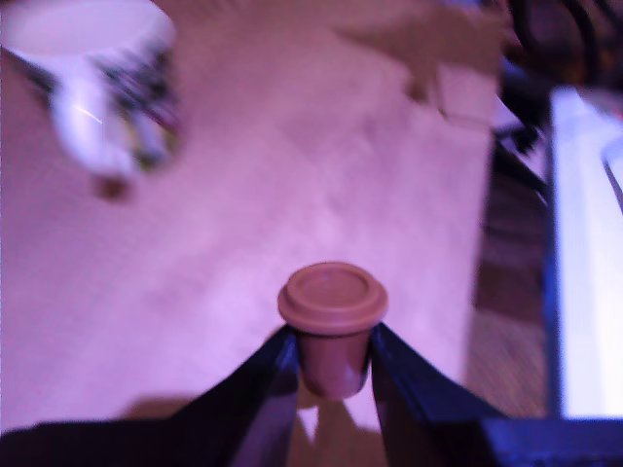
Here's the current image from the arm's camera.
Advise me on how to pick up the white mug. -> Grip it gently and keep it upright.
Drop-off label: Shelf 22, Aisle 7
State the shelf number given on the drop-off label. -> The drop-off label says shelf 22.
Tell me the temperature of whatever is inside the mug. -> I can't tell the temperature of the mug's contents from a photo.
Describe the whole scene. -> Two dark gripper fingers are around a small reddish-brown object with a wide rim, above a pinkish surface. A white mug with a colourful pattern is blurred at the upper left. A bright white panel with a blue edge is on the right, and dark cables are near the top right.
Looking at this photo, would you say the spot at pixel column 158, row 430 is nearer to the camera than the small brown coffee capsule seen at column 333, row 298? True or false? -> true
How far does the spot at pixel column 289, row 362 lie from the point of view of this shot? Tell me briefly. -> Depth: 11.2 cm.
